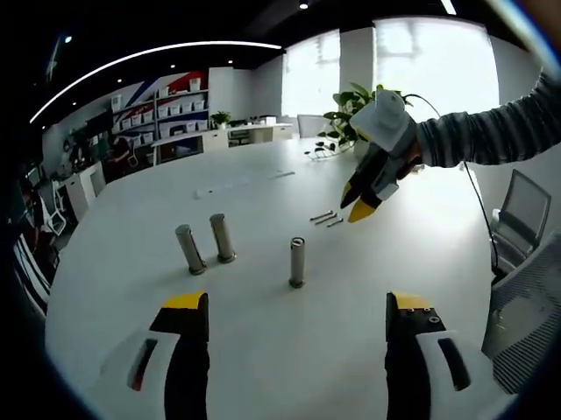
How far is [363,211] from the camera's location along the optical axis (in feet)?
0.875

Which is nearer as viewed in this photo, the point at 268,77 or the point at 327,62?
the point at 327,62

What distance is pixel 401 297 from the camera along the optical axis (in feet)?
0.292

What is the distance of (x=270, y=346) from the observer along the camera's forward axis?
13.9 centimetres

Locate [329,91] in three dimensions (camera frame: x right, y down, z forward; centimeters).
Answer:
(65.2, -222.8, 279.3)

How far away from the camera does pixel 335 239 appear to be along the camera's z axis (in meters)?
0.281

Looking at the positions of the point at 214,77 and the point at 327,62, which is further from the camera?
the point at 214,77

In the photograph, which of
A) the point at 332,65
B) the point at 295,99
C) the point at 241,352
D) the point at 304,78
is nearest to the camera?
the point at 241,352

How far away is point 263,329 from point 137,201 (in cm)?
50.1

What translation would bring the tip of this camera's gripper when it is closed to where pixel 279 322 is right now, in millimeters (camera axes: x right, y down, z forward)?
(-17, 49, 47)

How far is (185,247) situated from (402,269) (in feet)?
0.929

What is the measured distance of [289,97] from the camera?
144.43 inches

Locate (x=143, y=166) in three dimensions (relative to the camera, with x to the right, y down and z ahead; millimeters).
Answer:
(-3411, -1087, 3114)

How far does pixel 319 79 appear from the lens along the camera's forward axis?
284.1cm

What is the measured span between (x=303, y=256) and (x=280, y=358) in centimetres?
10.4

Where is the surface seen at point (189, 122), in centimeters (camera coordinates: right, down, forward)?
(-269.5, -241.1, 387.4)

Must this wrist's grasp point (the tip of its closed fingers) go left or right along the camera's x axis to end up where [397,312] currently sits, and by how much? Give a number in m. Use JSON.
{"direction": "right", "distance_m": 0.051}

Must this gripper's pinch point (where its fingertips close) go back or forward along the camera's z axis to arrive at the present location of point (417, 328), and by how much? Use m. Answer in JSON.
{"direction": "back", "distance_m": 0.056}

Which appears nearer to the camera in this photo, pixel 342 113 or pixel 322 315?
pixel 322 315

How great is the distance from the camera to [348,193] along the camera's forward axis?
0.295 metres

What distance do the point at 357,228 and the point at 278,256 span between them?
5.74 inches

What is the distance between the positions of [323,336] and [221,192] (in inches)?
15.08

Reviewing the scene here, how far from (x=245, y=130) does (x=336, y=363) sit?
437.7cm

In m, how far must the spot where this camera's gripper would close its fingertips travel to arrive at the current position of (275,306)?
0.077

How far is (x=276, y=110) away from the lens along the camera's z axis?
13.580ft

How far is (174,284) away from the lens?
18.9 cm

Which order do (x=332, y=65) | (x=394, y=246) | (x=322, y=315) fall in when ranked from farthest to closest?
(x=332, y=65)
(x=394, y=246)
(x=322, y=315)
